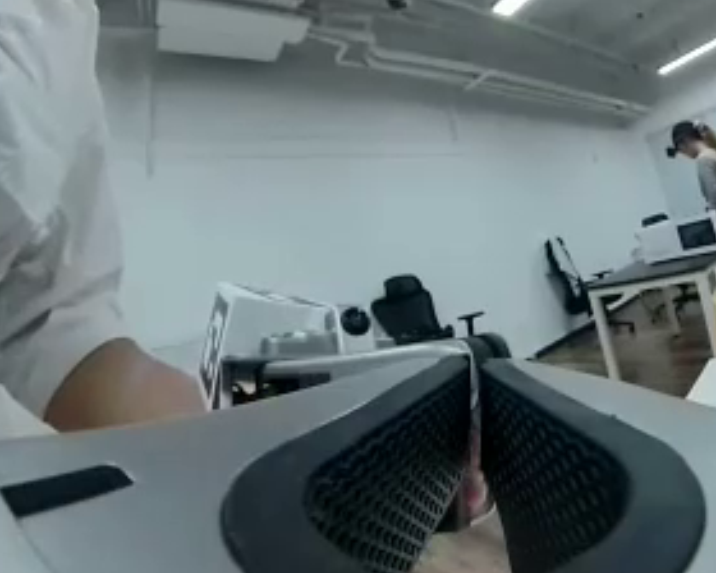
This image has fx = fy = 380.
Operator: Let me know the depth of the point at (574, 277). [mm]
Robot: The camera is 3455 mm from the point at (574, 277).
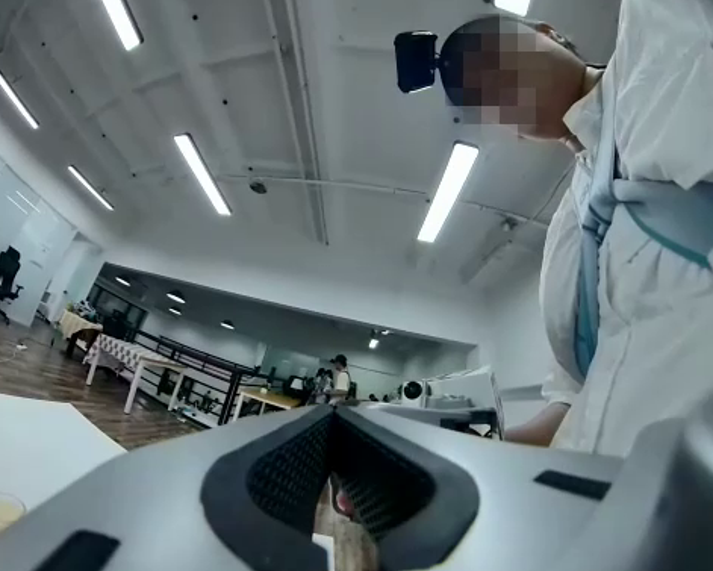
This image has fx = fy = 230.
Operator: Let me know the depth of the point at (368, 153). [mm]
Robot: The camera is 2335 mm from the point at (368, 153).
